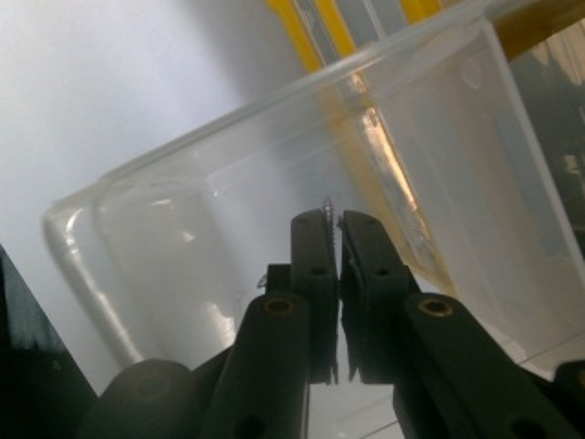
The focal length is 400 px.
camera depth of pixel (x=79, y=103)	0.333 m
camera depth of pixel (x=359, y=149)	0.330 m
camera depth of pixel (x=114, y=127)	0.337 m
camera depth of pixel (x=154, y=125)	0.339 m
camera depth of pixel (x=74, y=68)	0.329 m
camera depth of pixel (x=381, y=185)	0.332 m
